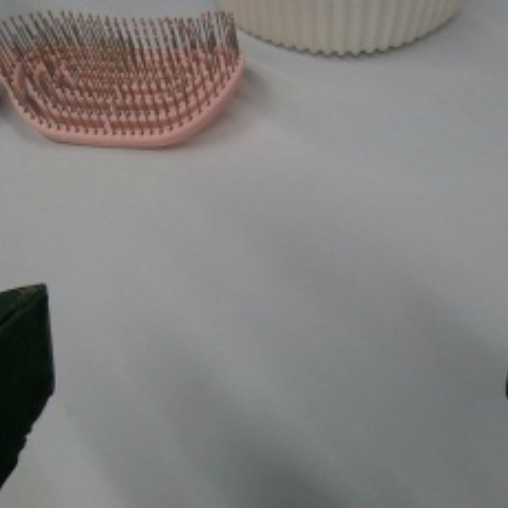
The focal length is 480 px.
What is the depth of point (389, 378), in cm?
14.8
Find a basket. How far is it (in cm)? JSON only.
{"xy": [343, 23], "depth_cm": 22.7}
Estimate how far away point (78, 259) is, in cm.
19.1
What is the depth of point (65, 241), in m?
0.196
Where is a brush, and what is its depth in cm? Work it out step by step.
Pixel: (124, 76)
Edge pixels: (3, 81), (240, 78)
Span in pixels = √((240 - 3)² + (81 - 78)²) = 237 px
Physical span ≈ 11.7 cm
Distance from the camera = focal length × physical span / span in pixels = 480 × 11.7 / 237 = 23.7 cm
